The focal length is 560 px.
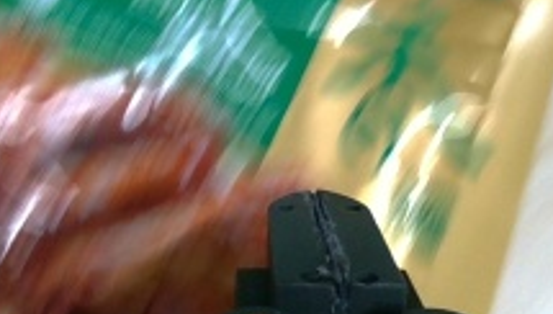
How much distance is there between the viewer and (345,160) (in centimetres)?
13.2

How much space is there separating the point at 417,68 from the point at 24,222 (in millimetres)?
100

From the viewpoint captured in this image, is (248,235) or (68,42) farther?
(68,42)

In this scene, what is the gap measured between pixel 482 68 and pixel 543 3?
0.029 meters

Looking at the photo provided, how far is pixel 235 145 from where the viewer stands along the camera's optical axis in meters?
0.130

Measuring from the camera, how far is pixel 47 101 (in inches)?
5.01

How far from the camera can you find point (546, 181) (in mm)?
138

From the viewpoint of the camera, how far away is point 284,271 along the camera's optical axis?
78mm

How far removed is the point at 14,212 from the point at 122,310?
3.1 centimetres

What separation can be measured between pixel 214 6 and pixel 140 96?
3.0cm

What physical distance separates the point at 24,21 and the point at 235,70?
5.1 cm

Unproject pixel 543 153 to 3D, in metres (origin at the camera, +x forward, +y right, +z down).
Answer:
(0.141, 0.067, -0.001)

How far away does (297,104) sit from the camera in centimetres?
13.6

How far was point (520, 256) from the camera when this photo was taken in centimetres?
13.1

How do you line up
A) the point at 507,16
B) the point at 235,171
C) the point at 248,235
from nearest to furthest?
the point at 248,235, the point at 235,171, the point at 507,16

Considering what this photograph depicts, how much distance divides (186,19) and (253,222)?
5.8cm

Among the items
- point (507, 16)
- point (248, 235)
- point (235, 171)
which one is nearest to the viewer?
point (248, 235)

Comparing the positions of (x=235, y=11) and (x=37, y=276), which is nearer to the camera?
(x=37, y=276)

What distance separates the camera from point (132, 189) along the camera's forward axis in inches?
4.82

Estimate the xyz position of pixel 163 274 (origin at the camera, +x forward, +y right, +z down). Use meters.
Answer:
(0.117, -0.024, 0.025)

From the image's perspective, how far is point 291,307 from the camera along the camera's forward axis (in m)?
0.076

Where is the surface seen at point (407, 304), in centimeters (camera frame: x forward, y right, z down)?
(8.0, 1.9, 2.2)

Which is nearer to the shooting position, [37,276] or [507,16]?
[37,276]
